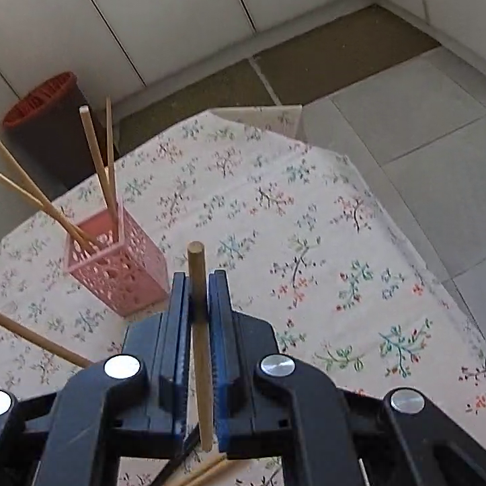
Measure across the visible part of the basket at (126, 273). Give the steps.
True size ≈ 12.5 cm
Edges: (79, 221), (150, 304)
Size in pixels = √((150 - 79)² + (304 - 221)²) = 109 px
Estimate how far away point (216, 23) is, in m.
1.247
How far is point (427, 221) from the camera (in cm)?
65.2
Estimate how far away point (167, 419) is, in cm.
6.6
